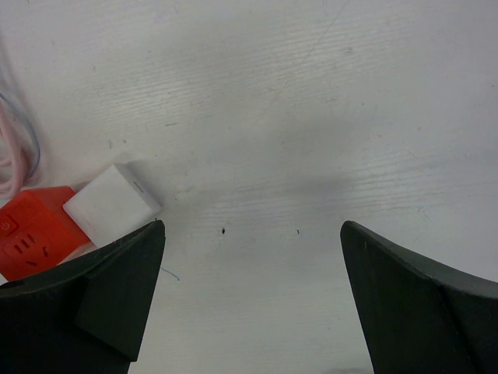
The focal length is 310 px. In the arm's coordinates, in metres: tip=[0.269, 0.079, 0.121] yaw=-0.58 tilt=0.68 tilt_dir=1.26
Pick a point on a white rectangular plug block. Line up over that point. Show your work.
White rectangular plug block: at (111, 206)
Spot straight below the gripper: (281, 184)
Offset right in the picture ≈ -0.134 m
Offset up in the picture ≈ -0.018 m
Picture right, in the arm's axes = (cos(yaw), sin(yaw)) = (cos(-0.58), sin(-0.58)) = (0.836, -0.548)
Picture up, in the arm's axes = (-sin(yaw), cos(yaw)) = (0.548, 0.836)
Move = offset right × picture right + offset up × picture up = -0.134 × (0.836, -0.548) + (-0.018) × (0.548, 0.836) = (-0.122, 0.058) m
New position = tip + move = (0.269, 0.079) + (-0.122, 0.058) = (0.147, 0.137) m
Distance to move = √((-0.122)² + 0.058²) = 0.135 m
Lined up before the move (within 0.02 m)? 0.135 ≥ 0.02, so no
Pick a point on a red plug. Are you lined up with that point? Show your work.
Red plug: at (39, 234)
Spot straight below the gripper: (281, 184)
Offset right in the picture ≈ -0.174 m
Offset up in the picture ≈ -0.032 m
Picture right, in the arm's axes = (cos(yaw), sin(yaw)) = (cos(-0.58), sin(-0.58)) = (0.836, -0.548)
Picture up, in the arm's axes = (-sin(yaw), cos(yaw)) = (0.548, 0.836)
Move = offset right × picture right + offset up × picture up = -0.174 × (0.836, -0.548) + (-0.032) × (0.548, 0.836) = (-0.163, 0.069) m
New position = tip + move = (0.269, 0.079) + (-0.163, 0.069) = (0.106, 0.148) m
Distance to move = √((-0.163)² + 0.069²) = 0.177 m
Lined up (within 0.02 m)? 0.177 ≥ 0.02, so no
